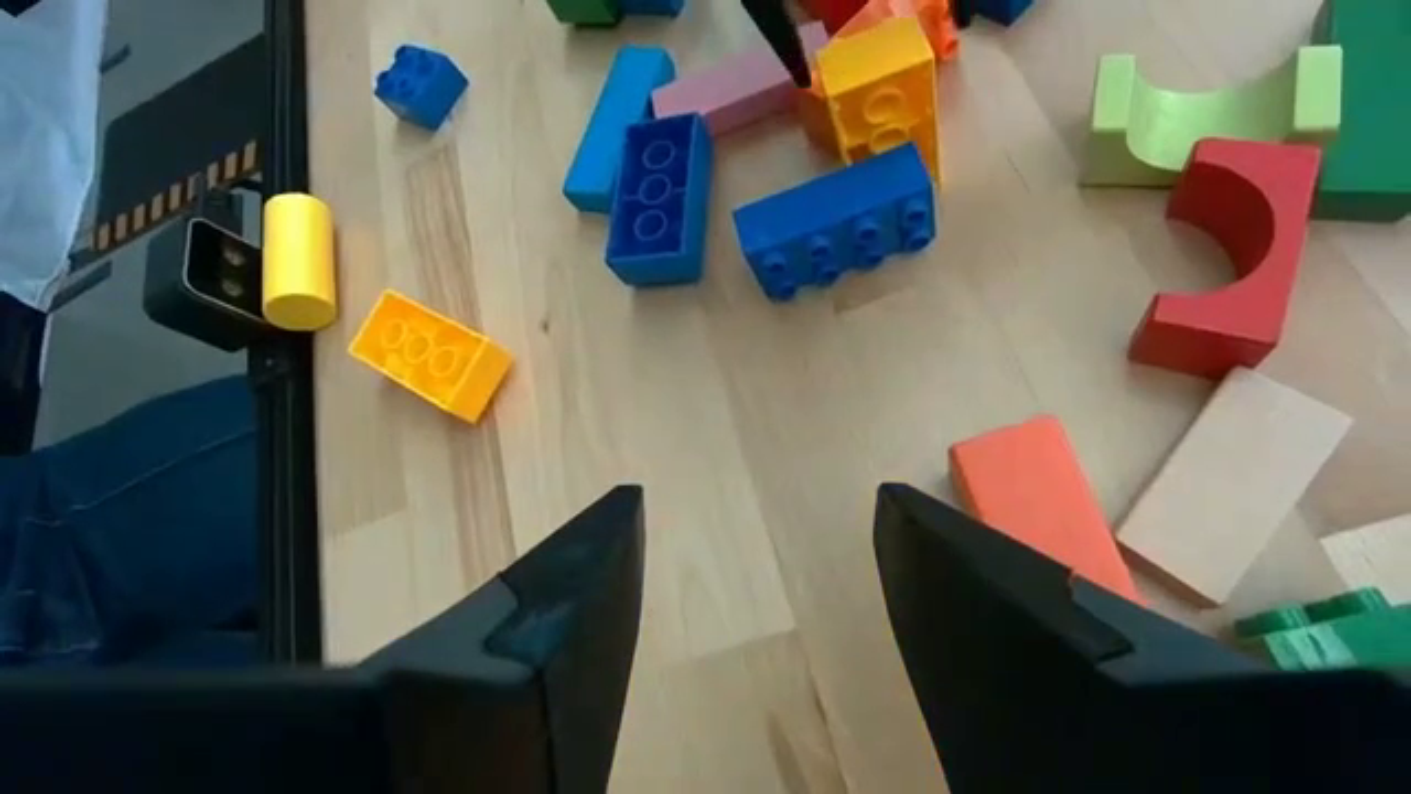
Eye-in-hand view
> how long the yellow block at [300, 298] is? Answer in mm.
65 mm.
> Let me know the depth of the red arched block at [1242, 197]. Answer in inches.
8.0 in.
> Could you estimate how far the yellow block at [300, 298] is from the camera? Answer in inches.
12.7 in.
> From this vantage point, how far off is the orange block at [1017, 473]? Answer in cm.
19.2 cm.
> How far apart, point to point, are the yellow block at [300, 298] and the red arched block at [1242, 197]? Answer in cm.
35.8 cm.
